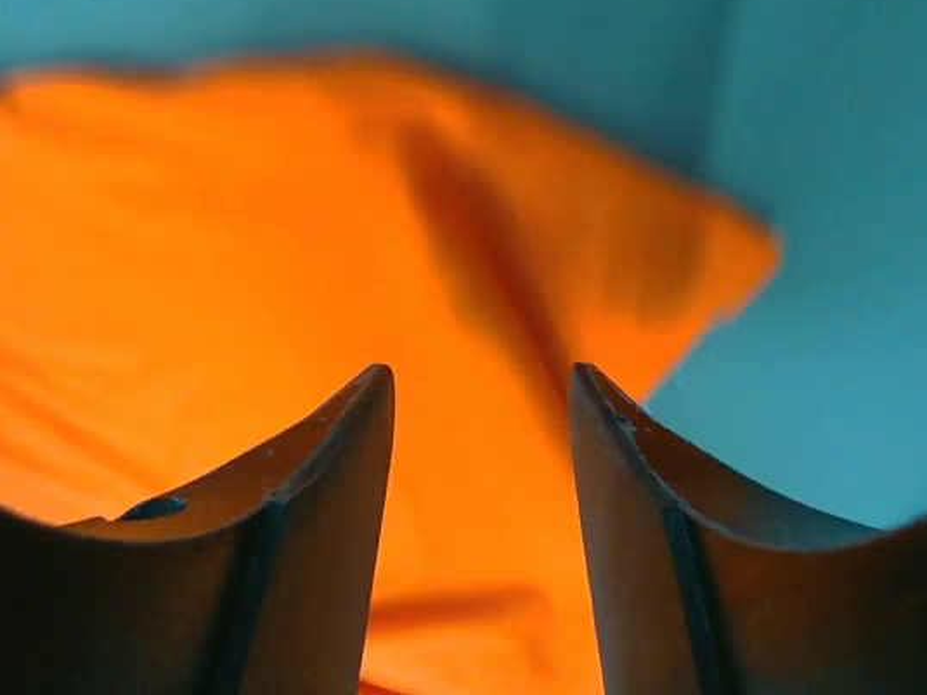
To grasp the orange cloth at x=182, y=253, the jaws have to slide left.
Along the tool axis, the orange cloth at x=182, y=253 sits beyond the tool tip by 2 inches.
